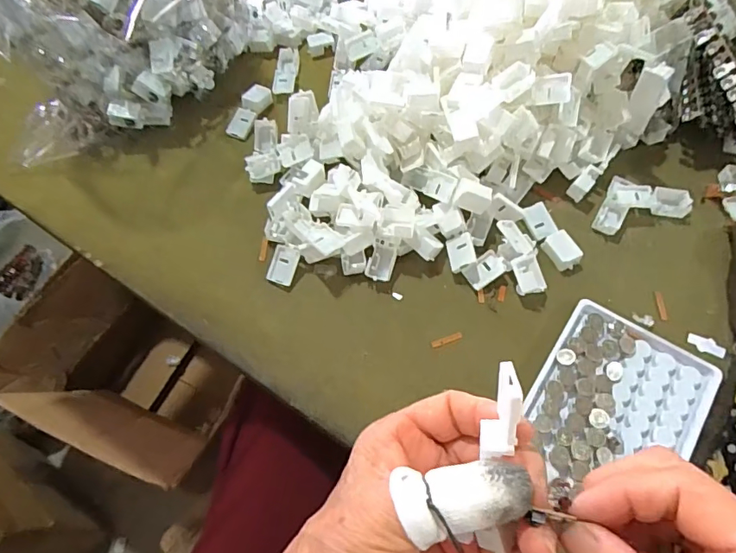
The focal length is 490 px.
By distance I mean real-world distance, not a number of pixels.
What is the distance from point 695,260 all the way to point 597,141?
0.116 meters

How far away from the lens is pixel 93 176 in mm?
428

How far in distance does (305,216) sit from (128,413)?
1.982 feet

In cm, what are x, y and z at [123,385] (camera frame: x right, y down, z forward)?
(-50.2, 22.5, 101.7)

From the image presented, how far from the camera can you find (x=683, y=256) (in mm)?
363

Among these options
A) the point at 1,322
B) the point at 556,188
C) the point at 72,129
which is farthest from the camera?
the point at 1,322

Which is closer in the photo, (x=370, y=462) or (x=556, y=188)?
(x=370, y=462)

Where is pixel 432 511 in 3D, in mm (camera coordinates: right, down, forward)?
(24, 87, 183)

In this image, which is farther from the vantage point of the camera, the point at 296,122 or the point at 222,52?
the point at 222,52

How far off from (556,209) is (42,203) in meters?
0.417

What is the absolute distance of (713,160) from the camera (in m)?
0.399

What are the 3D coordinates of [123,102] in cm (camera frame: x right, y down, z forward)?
(-20.4, -14.5, 41.1)

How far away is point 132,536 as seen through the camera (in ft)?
3.089

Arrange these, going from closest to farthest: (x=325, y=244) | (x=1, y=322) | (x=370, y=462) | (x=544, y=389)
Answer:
(x=370, y=462) → (x=544, y=389) → (x=325, y=244) → (x=1, y=322)

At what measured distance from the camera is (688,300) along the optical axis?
34.4 centimetres

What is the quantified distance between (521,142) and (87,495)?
1.073 m

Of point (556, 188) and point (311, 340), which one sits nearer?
point (311, 340)

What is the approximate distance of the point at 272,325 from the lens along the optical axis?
348 millimetres

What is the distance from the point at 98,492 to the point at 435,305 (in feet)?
3.192

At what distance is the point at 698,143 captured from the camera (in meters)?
0.408

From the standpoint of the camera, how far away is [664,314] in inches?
13.29

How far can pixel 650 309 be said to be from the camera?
340 millimetres

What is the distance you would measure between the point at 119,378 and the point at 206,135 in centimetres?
74.9
